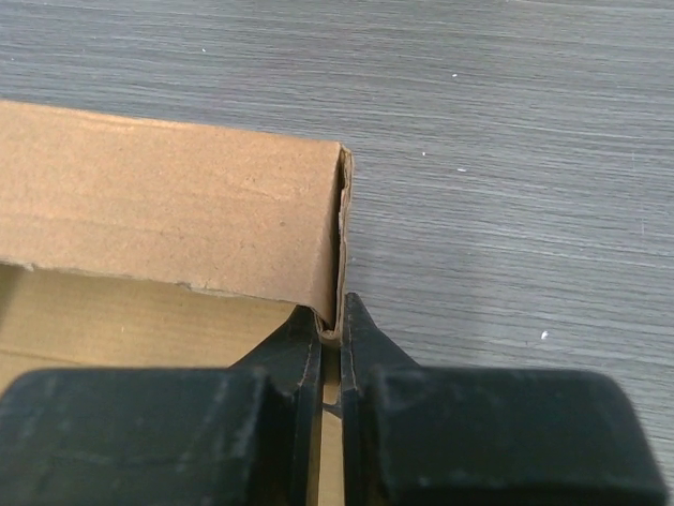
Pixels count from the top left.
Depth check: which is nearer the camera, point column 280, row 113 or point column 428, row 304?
point column 428, row 304
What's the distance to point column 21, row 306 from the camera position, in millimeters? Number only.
196
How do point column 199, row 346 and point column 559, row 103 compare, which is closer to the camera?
point column 199, row 346
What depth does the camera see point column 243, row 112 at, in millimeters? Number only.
239
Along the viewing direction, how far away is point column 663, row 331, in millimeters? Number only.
182
